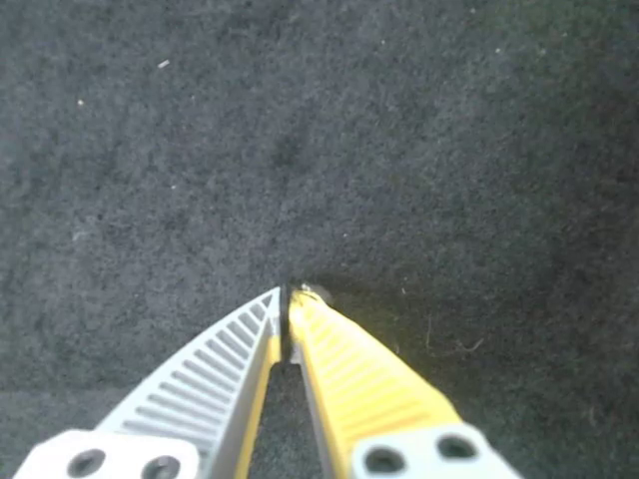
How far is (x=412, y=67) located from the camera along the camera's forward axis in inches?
4.50

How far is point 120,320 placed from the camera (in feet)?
0.425

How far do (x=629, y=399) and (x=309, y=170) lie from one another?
0.353ft

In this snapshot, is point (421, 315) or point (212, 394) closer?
point (212, 394)

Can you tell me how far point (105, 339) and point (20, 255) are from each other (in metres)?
0.033

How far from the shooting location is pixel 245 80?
0.117m

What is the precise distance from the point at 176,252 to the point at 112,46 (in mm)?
56

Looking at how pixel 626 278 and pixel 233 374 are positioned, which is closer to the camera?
pixel 233 374

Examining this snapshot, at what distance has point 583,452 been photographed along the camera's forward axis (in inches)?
4.95

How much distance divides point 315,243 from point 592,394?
8.6 centimetres

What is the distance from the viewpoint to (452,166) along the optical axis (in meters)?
0.118

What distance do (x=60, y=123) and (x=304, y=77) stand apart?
66mm

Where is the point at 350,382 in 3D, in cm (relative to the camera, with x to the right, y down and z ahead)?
(0.8, 2.9, 8.8)

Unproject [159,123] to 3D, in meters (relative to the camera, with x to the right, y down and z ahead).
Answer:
(-0.040, -0.029, 0.120)

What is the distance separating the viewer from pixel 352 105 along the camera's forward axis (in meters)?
0.116

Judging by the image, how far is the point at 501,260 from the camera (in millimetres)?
121

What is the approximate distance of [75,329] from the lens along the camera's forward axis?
0.131 meters

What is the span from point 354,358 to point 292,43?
0.257ft

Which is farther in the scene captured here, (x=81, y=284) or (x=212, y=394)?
(x=81, y=284)

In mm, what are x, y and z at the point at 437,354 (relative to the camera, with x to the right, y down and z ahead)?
(36, 33, 125)

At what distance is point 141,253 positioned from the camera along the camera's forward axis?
4.97 inches
